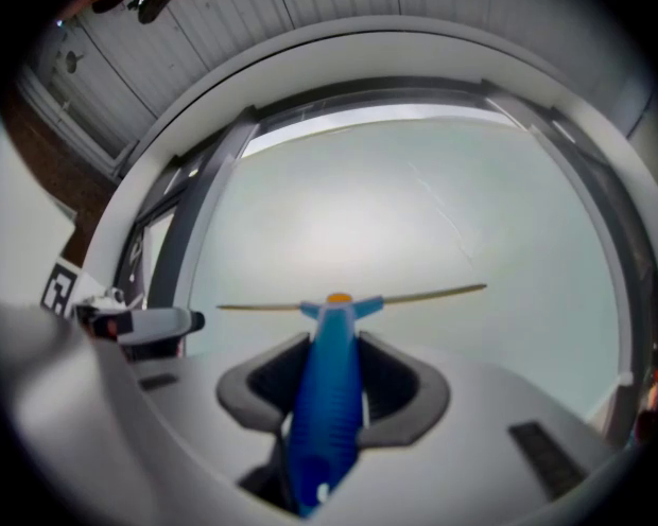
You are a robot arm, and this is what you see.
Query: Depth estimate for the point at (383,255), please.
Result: Its depth is about 328 mm.
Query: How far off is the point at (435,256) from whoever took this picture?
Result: The depth is 297 mm.
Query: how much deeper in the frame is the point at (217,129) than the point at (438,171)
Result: Approximately 513 mm.
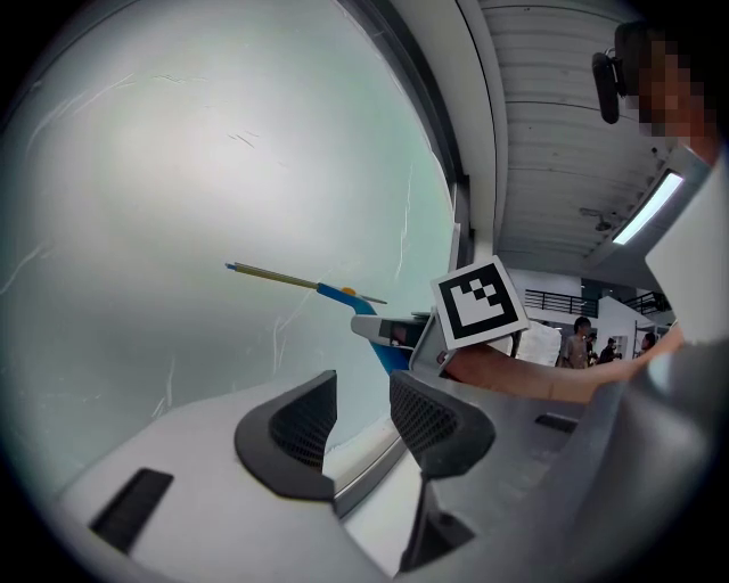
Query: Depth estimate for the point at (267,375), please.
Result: Its depth is about 217 mm.
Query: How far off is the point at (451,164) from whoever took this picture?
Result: The depth is 1138 mm.
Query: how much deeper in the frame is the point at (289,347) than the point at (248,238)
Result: Approximately 65 mm.
